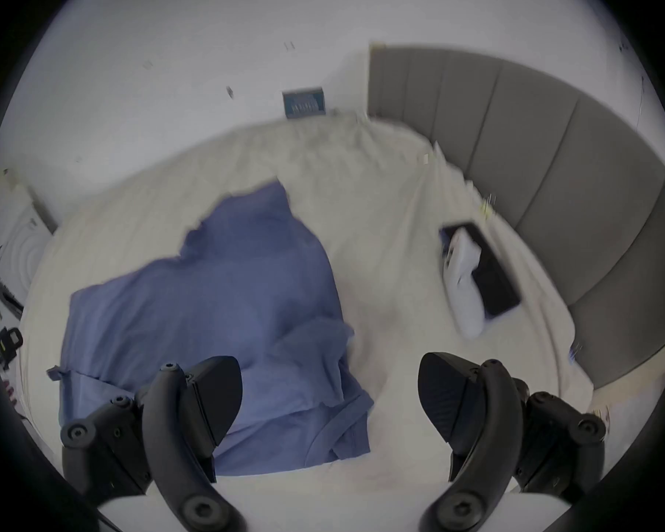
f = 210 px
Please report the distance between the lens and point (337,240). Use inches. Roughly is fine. About 13 inches.
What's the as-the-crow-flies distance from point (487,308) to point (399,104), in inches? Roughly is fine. Looks like 25 inches.
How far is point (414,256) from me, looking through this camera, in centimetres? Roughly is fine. Approximately 30 centimetres.
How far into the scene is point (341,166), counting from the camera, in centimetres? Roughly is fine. 48 centimetres from the camera.
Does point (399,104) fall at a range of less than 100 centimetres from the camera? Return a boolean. true
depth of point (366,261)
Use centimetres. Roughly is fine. That's 30 centimetres.
